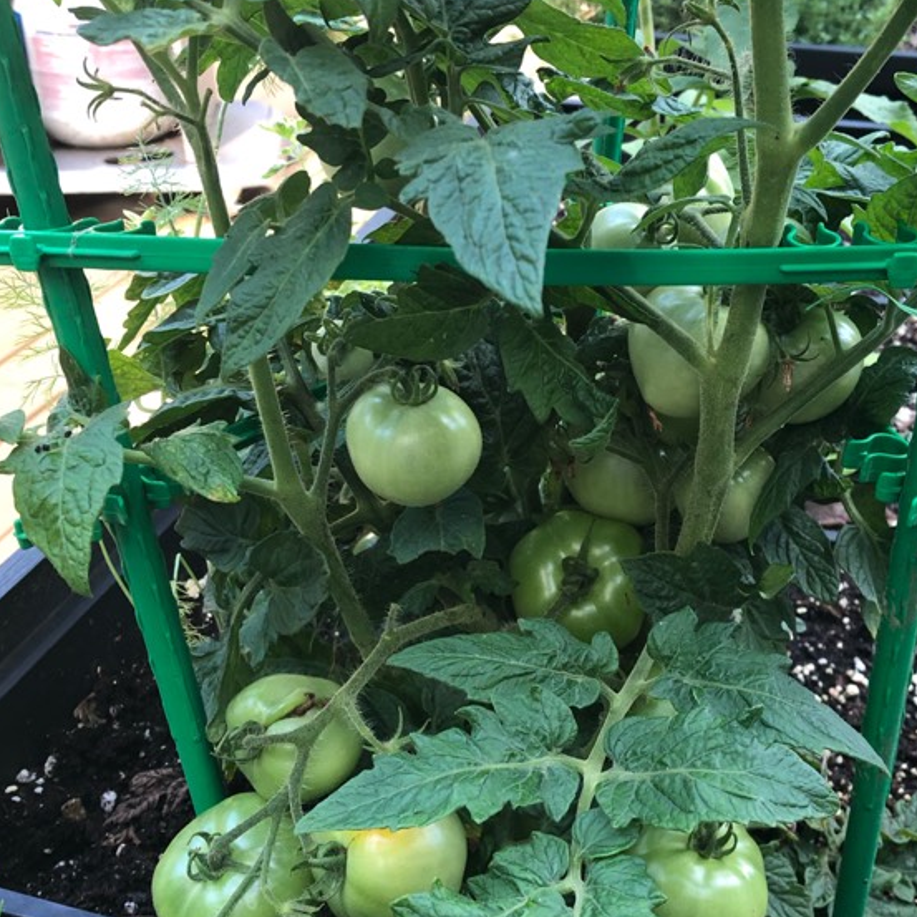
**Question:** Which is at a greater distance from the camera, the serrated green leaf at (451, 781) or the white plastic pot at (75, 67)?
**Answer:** The white plastic pot

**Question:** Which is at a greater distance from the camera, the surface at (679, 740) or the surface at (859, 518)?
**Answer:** The surface at (859, 518)

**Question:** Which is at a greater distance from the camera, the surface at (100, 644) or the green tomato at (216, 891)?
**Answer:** The surface at (100, 644)

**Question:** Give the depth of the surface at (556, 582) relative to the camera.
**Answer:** About 31.5 inches

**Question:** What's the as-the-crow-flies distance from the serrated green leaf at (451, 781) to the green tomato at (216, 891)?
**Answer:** About 6.4 inches

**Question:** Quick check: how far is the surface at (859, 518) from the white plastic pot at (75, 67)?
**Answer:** About 42.9 inches

